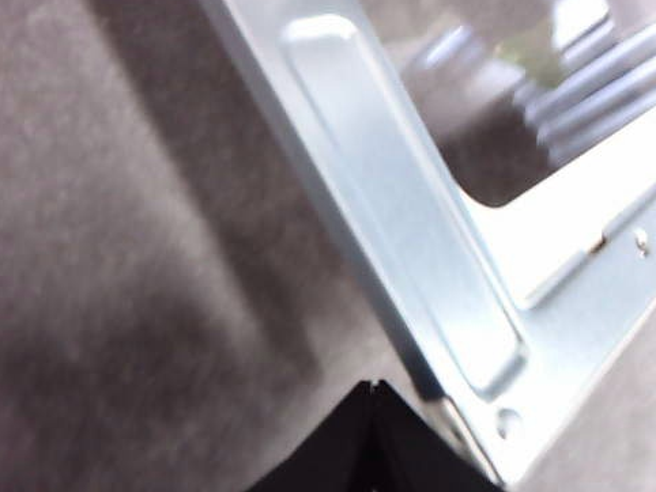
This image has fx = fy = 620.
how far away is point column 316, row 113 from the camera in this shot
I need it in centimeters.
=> Approx. 10.6 centimeters.
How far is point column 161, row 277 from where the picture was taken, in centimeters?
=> Approx. 13.6 centimeters.
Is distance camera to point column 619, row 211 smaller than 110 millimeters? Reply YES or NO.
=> NO.
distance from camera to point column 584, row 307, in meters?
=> Approx. 0.141 meters.
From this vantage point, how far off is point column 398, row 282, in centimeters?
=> Approx. 10.6 centimeters.
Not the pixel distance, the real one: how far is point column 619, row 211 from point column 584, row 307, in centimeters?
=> Approx. 4.3 centimeters.
